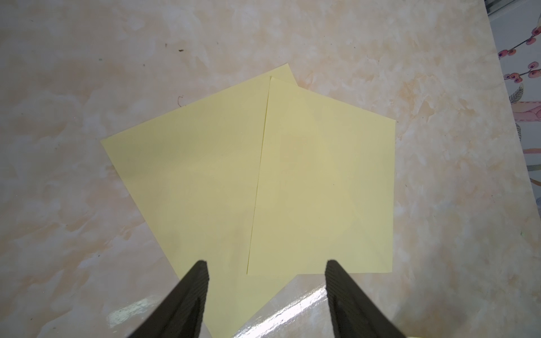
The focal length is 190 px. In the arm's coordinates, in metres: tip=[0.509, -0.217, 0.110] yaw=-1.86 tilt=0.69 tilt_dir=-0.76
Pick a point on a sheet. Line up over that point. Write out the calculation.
Sheet: pixel (324, 215)
Spot straight below the gripper: (234, 233)
Gap right in the picture: about 0.104 m
Gap up in the picture: about 0.012 m
Picture right, in the arm's axes = (cos(yaw), sin(yaw)) = (cos(-1.86), sin(-1.86)) = (-0.285, -0.958)
Picture up, in the arm's axes = (-sin(yaw), cos(yaw)) = (0.958, -0.285)
Move = gap right * picture right + gap up * picture up = 0.104 * (-0.285, -0.958) + 0.012 * (0.958, -0.285) = (-0.018, -0.103) m
Target = tip + move = (0.509, -0.217) + (-0.018, -0.103) = (0.491, -0.320) m
Length of the move = sqrt((-0.018)^2 + (-0.103)^2) = 0.105 m
Lined up before the move (within 0.02 m)? 0.105 >= 0.02, so no
